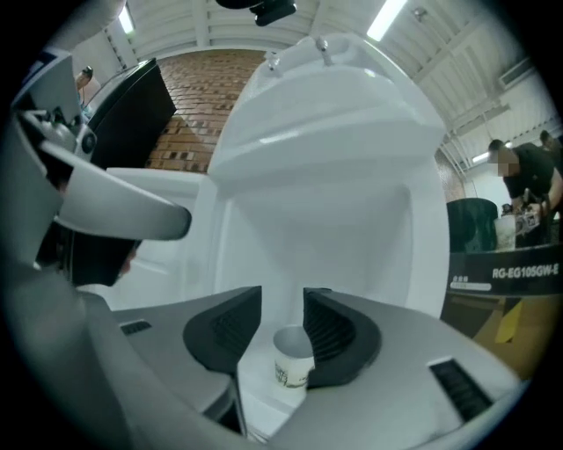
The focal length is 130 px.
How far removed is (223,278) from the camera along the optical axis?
0.198m

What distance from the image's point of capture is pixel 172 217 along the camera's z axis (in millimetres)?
70

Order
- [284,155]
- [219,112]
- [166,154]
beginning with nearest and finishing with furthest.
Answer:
[284,155]
[166,154]
[219,112]

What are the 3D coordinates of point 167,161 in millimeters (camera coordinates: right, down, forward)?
(-629, -330, 560)

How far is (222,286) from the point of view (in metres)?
0.194

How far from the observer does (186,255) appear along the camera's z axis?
6.97 inches

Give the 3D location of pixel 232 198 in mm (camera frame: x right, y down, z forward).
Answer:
(-77, -36, 201)

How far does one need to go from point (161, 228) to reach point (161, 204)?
0.050ft

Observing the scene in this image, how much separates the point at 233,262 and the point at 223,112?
3.079 feet

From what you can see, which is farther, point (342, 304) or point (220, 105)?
point (220, 105)

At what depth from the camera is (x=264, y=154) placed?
0.478 ft

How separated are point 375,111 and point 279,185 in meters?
0.134

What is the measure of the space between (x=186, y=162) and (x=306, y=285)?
784mm

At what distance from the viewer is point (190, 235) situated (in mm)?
183

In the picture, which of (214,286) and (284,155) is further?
(214,286)

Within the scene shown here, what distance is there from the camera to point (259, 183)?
0.186m

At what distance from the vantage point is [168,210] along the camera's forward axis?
0.221 ft

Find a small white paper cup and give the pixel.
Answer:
(293, 356)
